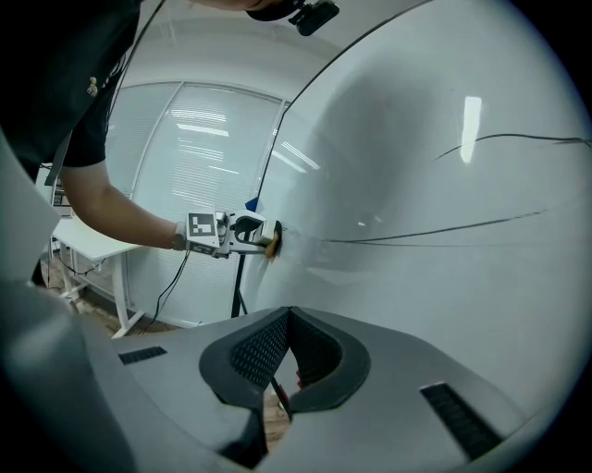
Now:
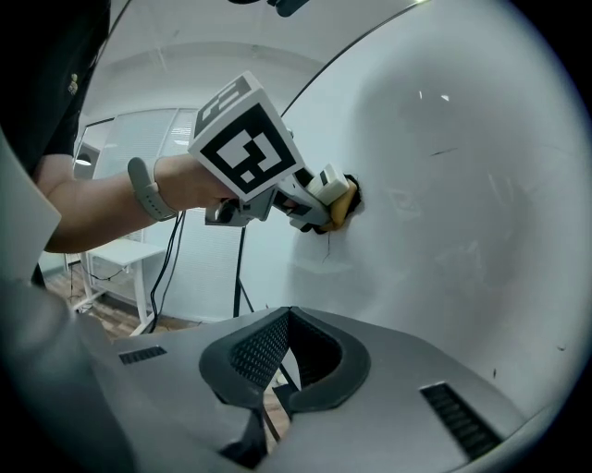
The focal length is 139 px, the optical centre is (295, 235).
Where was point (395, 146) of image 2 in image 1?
out of view
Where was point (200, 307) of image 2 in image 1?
[190, 311]
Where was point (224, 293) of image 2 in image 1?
[219, 297]
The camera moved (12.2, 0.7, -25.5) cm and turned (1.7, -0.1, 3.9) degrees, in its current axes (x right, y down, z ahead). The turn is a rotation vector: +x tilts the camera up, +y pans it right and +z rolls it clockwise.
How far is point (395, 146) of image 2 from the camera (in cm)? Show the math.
Same point in image 1: out of view, so can't triangulate
Depth by eye ≈ 12.6 cm
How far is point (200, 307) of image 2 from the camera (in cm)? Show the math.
Same point in image 1: (190, 311)
Lens distortion: too large to triangulate
Depth by eye ≈ 119.2 cm
